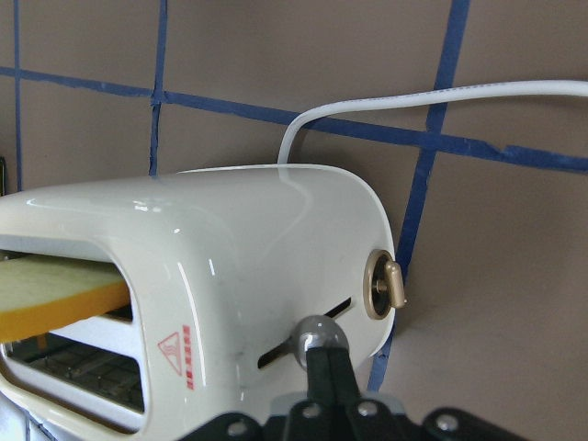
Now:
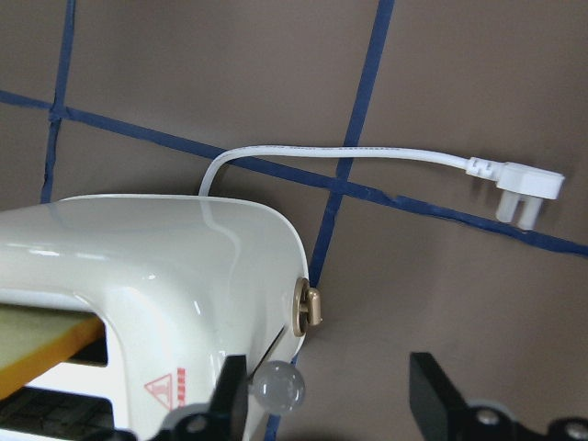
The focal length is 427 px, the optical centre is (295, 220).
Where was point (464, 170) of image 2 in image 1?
out of view
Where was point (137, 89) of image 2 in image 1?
[220, 63]
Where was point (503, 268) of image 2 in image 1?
out of view
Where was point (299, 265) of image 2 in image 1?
[377, 234]
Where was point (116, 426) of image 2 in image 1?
[143, 389]
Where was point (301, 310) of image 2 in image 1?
[378, 288]
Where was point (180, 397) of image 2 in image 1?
[187, 360]
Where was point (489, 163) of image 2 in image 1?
out of view
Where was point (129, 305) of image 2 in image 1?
[138, 254]
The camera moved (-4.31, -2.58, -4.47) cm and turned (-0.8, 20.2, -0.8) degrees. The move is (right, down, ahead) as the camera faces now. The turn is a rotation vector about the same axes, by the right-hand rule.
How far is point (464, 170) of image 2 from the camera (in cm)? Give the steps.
Match in image 1: out of view, so can't triangulate
Estimated depth ≈ 29.0 cm
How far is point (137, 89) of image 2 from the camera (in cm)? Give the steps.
Match in image 1: (220, 63)
Lens distortion: small
Corrected for the turn = (220, 63) rotated by (0.8, -20.2, 0.8) degrees = (49, 31)
Shift in x = 49 − 137 = -88 px
Pixels from centre = 49 − 295 = -246 px
Depth = (focal length × move right − pixels from centre × move ahead) ÷ shift = (427 × (-4.31) − (-246) × (-4.47)) ÷ (-88) = (-1840.37 − 1099.62) ÷ (-88) = -2939.99 ÷ (-88) = 33.4 cm
